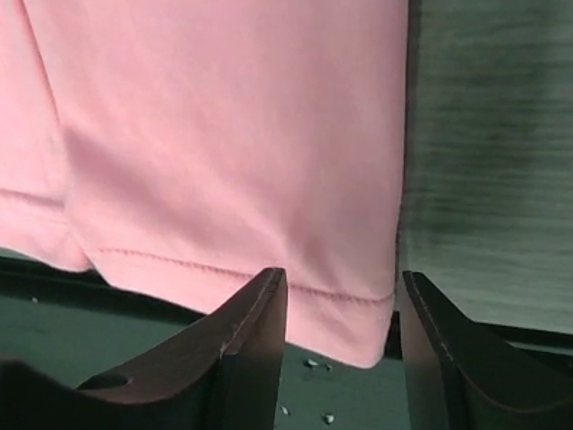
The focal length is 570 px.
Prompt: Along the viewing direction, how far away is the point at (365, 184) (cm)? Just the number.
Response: 14.3

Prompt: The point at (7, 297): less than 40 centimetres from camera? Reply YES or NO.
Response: YES

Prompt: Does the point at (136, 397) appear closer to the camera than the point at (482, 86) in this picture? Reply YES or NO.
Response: YES

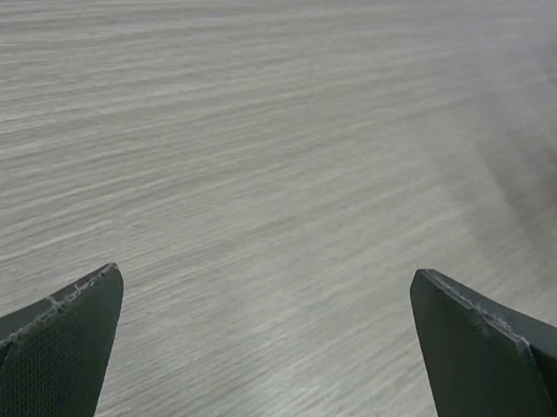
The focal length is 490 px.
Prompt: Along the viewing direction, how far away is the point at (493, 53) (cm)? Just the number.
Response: 46.4

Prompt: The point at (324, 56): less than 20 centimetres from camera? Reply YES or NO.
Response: NO

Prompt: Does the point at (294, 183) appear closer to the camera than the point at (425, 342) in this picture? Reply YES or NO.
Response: NO

